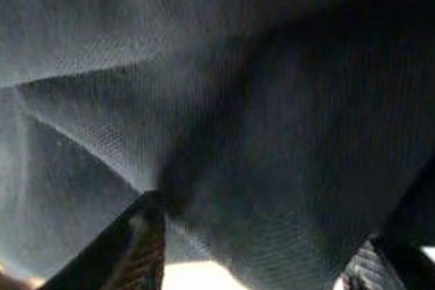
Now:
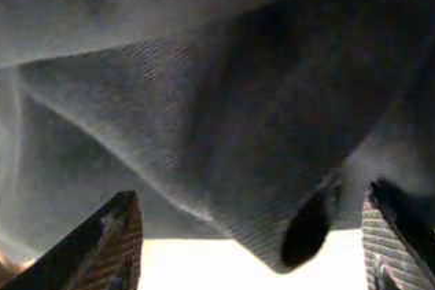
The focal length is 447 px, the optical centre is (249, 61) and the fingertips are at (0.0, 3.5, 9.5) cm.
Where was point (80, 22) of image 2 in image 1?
[89, 37]
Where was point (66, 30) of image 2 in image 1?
[73, 46]
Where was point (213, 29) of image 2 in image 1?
[231, 46]
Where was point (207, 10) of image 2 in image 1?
[237, 20]
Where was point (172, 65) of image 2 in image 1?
[186, 83]
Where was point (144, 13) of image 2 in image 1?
[164, 24]
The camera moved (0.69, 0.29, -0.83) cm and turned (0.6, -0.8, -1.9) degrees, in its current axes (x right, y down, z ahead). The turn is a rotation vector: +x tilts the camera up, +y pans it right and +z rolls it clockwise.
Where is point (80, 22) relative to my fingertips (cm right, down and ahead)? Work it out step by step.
Match in image 1: (89, 37)
Lens distortion: small
With the camera's turn undone = (89, 37) rotated by (-0.6, 0.8, 1.9) degrees = (97, 37)
Parallax in x = 97 − 80 = 17 px
Pixels from centre = 97 − 249 = -152 px
Depth = (focal length × move right − pixels from centre × move ahead) ÷ parallax = (447 × 0.69 − (-152) × (-0.83)) ÷ 17 = (308.43 − 126.16) ÷ 17 = 182.27 ÷ 17 = 10.7 cm
Right of the camera = (x − centre x) × depth ÷ focal length = (80 − 249) × 10.7 ÷ 447 = -4.0 cm
Down from the camera = (y − centre y) × depth ÷ focal length = (22 − 61) × 10.7 ÷ 447 = -0.9 cm
From the fingertips = (right, down, depth) − fingertips = (-4.0, -0.9, 10.7) − (0.0, 3.5, 9.5) = (-4.0, -4.4, 1.2) cm
Between the fingers? no
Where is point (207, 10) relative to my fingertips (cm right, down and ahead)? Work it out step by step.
Match in image 1: (237, 20)
Lens distortion: small
With the camera's turn undone = (237, 20) rotated by (-0.6, 0.8, 1.9) degrees = (245, 24)
Parallax in x = 245 − 207 = 38 px
Pixels from centre = 245 − 249 = -4 px
Depth = (focal length × move right − pixels from centre × move ahead) ÷ parallax = (447 × 0.69 − (-4) × (-0.83)) ÷ 38 = (308.43 − 3.32) ÷ 38 = 305.11 ÷ 38 = 8.0 cm
Right of the camera = (x − centre x) × depth ÷ focal length = (207 − 249) × 8.0 ÷ 447 = -0.8 cm
Down from the camera = (y − centre y) × depth ÷ focal length = (10 − 61) × 8.0 ÷ 447 = -0.9 cm
From the fingertips = (right, down, depth) − fingertips = (-0.8, -0.9, 8.0) − (0.0, 3.5, 9.5) = (-0.8, -4.4, -1.5) cm
Between the fingers? no
